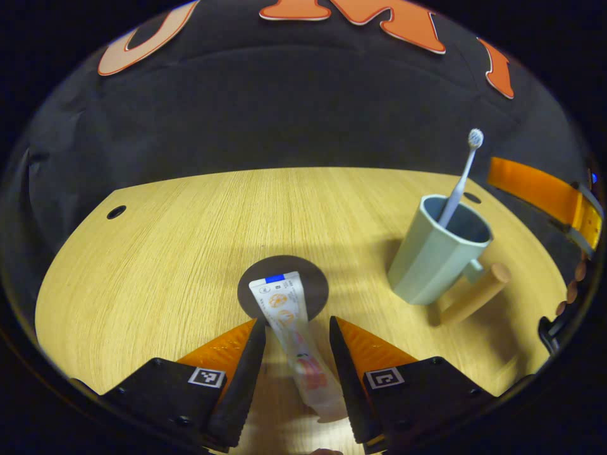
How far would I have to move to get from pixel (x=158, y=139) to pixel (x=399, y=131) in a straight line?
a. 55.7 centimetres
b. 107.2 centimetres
a.

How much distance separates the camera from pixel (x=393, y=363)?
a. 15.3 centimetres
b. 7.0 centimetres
b.

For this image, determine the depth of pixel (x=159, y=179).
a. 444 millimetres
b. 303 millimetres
a.

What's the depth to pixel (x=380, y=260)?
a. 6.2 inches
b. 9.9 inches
b.

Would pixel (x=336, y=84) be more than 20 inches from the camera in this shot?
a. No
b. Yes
a.

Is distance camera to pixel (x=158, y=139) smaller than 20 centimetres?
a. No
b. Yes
a.

